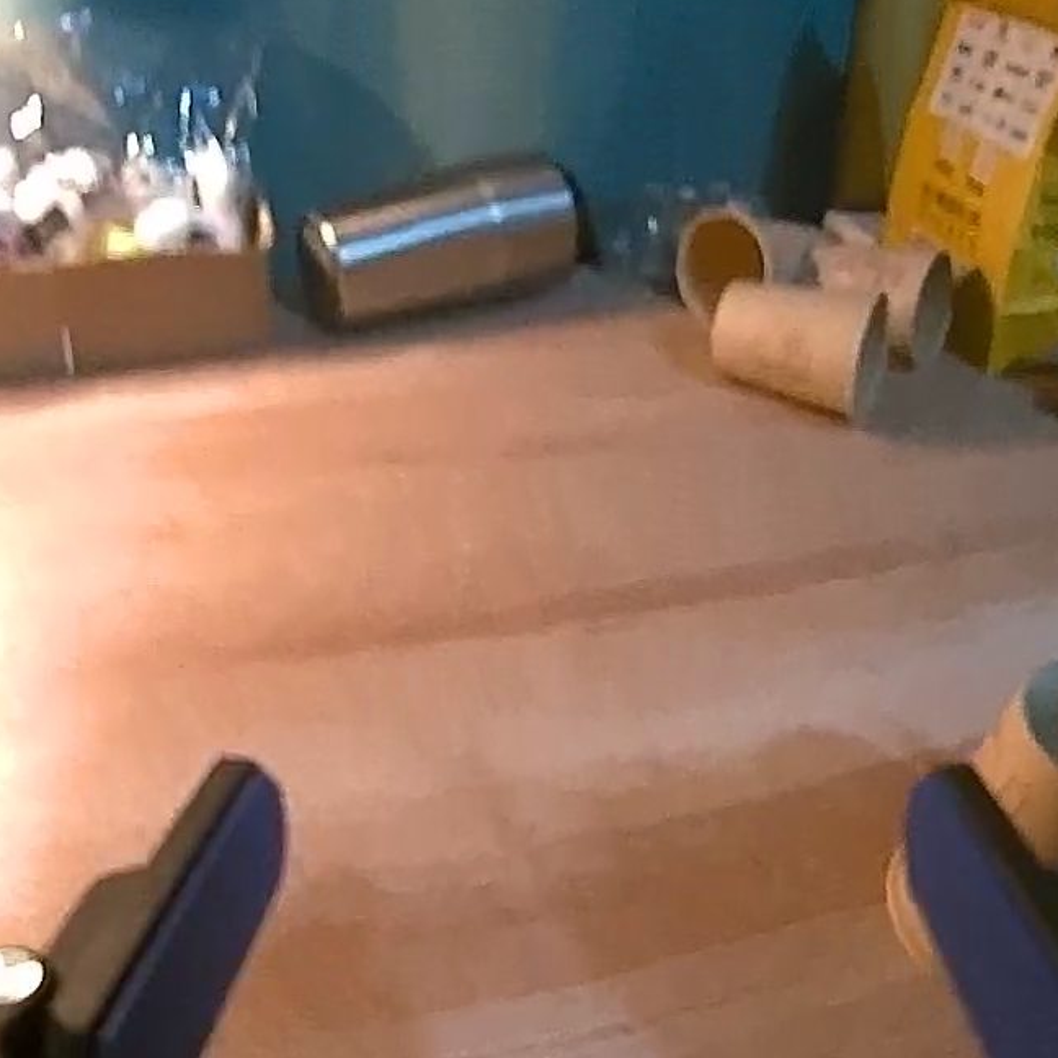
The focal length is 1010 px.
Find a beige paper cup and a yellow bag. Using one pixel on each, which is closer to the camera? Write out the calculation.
Beige paper cup: at (813, 346), depth ~ 49.4 cm
Yellow bag: at (1003, 185), depth ~ 54.9 cm
Depths: 49.4 < 54.9
Closer to the camera: beige paper cup
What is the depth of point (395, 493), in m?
0.425
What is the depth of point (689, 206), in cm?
63.1
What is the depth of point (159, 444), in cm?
43.5
